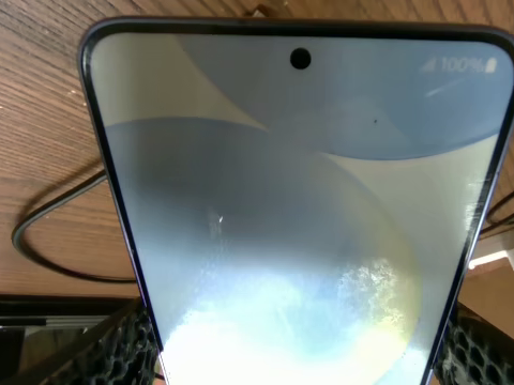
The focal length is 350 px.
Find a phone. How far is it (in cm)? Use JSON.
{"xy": [304, 137], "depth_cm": 6.3}
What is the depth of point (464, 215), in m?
0.069
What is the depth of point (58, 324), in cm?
35.6
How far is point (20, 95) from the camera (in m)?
0.127
